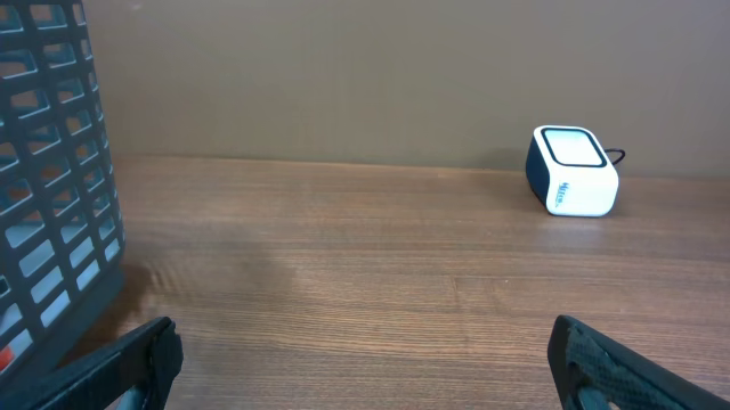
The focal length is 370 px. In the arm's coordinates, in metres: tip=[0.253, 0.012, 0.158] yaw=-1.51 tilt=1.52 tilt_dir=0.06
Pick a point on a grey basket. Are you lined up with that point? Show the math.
Grey basket: at (62, 231)
Spot straight below the gripper: below the picture
Gap right in the picture: about -0.222 m
Gap up in the picture: about 0.160 m
Picture right, in the arm's axes = (cos(yaw), sin(yaw)) = (cos(-1.51), sin(-1.51)) = (0.061, -0.998)
Picture up, in the arm's axes = (-sin(yaw), cos(yaw)) = (0.998, 0.061)
Move = gap right * picture right + gap up * picture up = -0.222 * (0.061, -0.998) + 0.160 * (0.998, 0.061) = (0.146, 0.231) m
Target = tip + move = (0.253, 0.012) + (0.146, 0.231) = (0.399, 0.243) m
Length of the move = sqrt(0.146^2 + 0.231^2) = 0.273 m
Lined up (within 0.02 m)? 0.273 >= 0.02, so no
